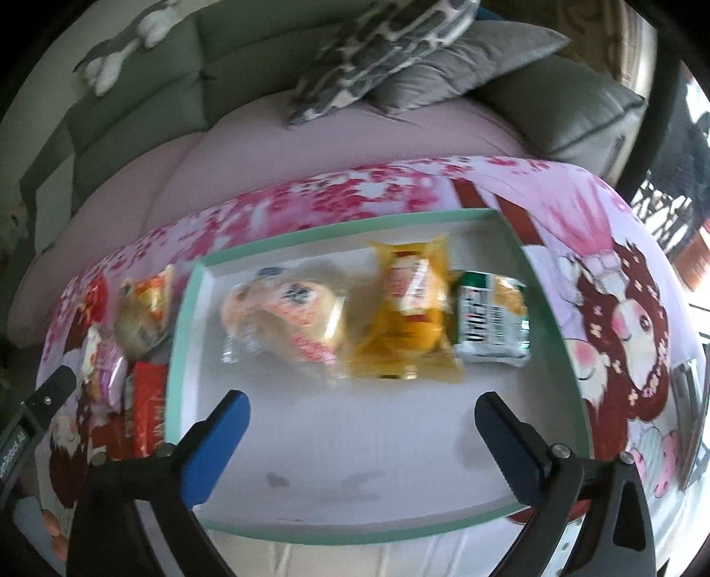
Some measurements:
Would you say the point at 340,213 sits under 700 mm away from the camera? yes
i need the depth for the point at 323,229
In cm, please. Estimated at 22.8 cm.
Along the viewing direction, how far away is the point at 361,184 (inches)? Somewhere near 11.4 in.
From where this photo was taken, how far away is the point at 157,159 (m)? Roughly 0.548 m.
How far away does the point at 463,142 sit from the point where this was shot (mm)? It's roughly 331 mm from the lens.
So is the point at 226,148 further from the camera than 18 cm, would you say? yes
